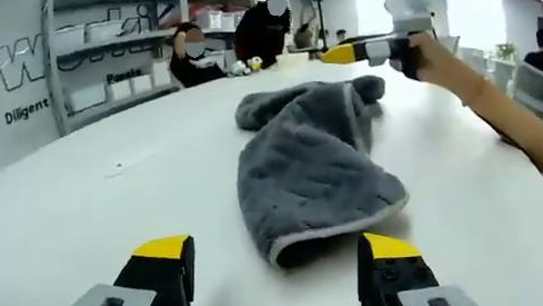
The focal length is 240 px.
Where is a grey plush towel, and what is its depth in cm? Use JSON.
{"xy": [310, 184], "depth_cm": 16.9}
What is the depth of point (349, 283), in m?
0.12
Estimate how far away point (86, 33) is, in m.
1.58
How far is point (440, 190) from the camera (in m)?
0.18
